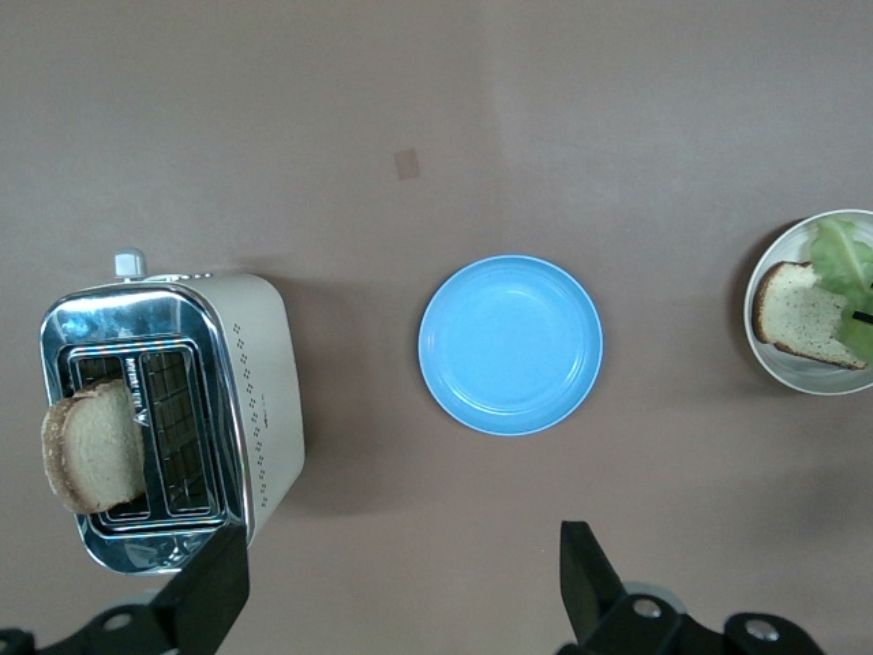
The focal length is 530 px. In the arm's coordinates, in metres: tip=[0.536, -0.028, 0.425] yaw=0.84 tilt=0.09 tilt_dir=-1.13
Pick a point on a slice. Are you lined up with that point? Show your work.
Slice: pixel (92, 437)
Where the gripper would land: (445, 323)
Gap right in the image: about -0.268 m
Gap up in the image: about -0.055 m
Image right, in the arm's axes = (cos(yaw), sin(yaw)) = (cos(0.84), sin(0.84)) = (0.667, 0.745)
Image up, in the arm's axes = (-sin(yaw), cos(yaw)) = (-0.745, 0.667)
Move = gap right * image right + gap up * image up = -0.268 * (0.667, 0.745) + (-0.055) * (-0.745, 0.667) = (-0.138, -0.236) m
New position = tip + move = (0.536, -0.028) + (-0.138, -0.236) = (0.398, -0.264) m
Distance to move = sqrt((-0.138)^2 + (-0.236)^2) = 0.273 m
Lined up (within 0.02 m)? 0.273 >= 0.02, so no
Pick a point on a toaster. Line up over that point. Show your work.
Toaster: pixel (198, 347)
Where the gripper would land: (445, 323)
Gap right in the image: about -0.191 m
Gap up in the image: about 0.010 m (measured in the arm's xy plane; from this camera angle, the point appears below the landing spot)
Image right, in the arm's axes = (cos(yaw), sin(yaw)) = (cos(0.84), sin(0.84)) = (0.667, 0.745)
Image up, in the arm's axes = (-sin(yaw), cos(yaw)) = (-0.745, 0.667)
Move = gap right * image right + gap up * image up = -0.191 * (0.667, 0.745) + 0.010 * (-0.745, 0.667) = (-0.135, -0.136) m
New position = tip + move = (0.536, -0.028) + (-0.135, -0.136) = (0.401, -0.164) m
Distance to move = sqrt((-0.135)^2 + (-0.136)^2) = 0.192 m
Lined up before moving (within 0.02 m)? 0.192 >= 0.02, so no
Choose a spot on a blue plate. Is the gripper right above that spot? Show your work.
Blue plate: pixel (510, 337)
Where the gripper would land: (445, 323)
Gap right in the image: about 0.072 m
Gap up in the image: about -0.017 m
Image right, in the arm's axes = (cos(yaw), sin(yaw)) = (cos(0.84), sin(0.84)) = (0.667, 0.745)
Image up, in the arm's axes = (-sin(yaw), cos(yaw)) = (-0.745, 0.667)
Move = gap right * image right + gap up * image up = 0.072 * (0.667, 0.745) + (-0.017) * (-0.745, 0.667) = (0.061, 0.042) m
New position = tip + move = (0.536, -0.028) + (0.061, 0.042) = (0.597, 0.014) m
Distance to move = sqrt(0.061^2 + 0.042^2) = 0.074 m
Lined up (within 0.02 m)? 0.074 >= 0.02, so no
